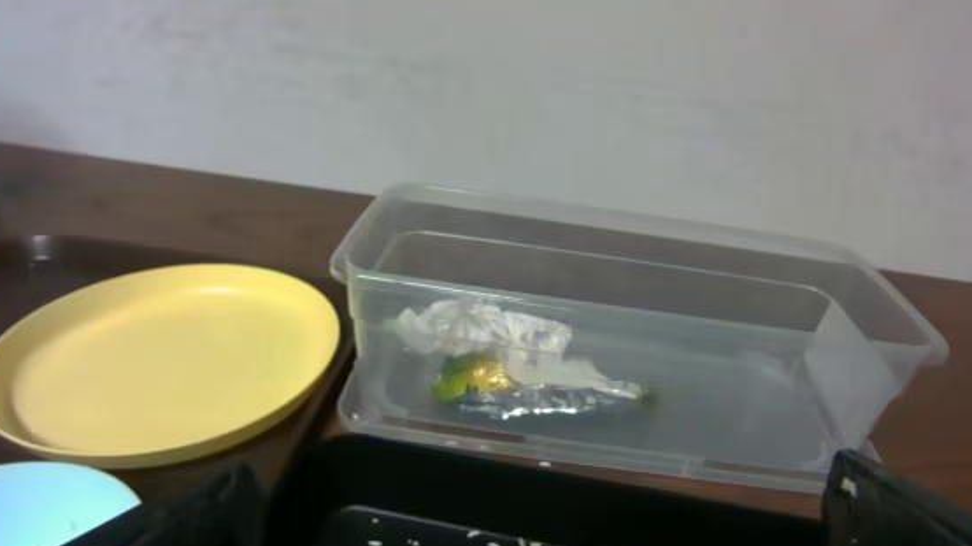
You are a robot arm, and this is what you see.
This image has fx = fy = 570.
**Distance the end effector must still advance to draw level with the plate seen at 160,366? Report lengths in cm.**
22.2 centimeters

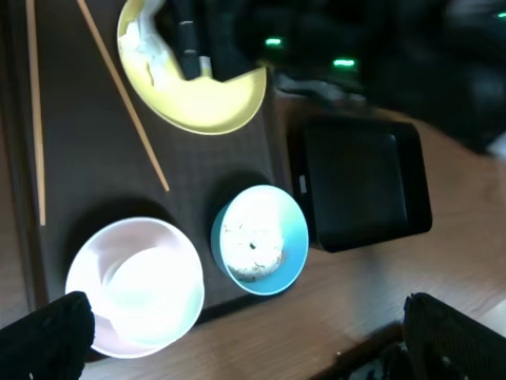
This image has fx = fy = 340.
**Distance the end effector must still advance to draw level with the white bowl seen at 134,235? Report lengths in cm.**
19.5 centimeters

